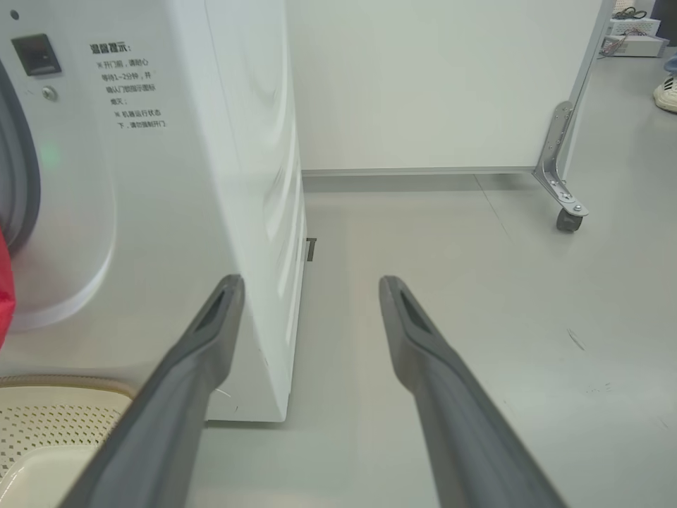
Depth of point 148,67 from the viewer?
About 167 millimetres
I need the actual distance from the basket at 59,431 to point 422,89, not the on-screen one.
About 854 millimetres
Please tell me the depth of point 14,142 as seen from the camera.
About 201 millimetres
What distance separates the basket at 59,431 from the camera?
About 402 millimetres
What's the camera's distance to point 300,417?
About 471 millimetres
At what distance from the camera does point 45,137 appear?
About 202 millimetres
